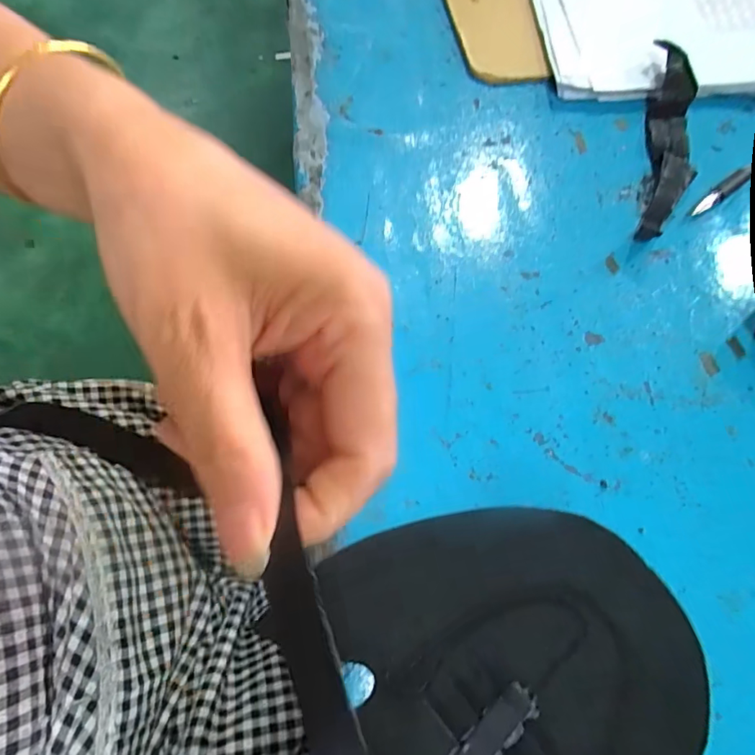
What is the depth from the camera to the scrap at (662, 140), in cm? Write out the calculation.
Edges: (668, 40), (652, 239)
Physical size across the line of sight ≈ 13.1 cm
Apparent size = sqrt((668 - 652)^2 + (239 - 40)^2) = 200 px
Focal length ≈ 500 px
Distance = focal length * physical size / apparent size = 500 * 13.1 / 200 = 32.8 cm
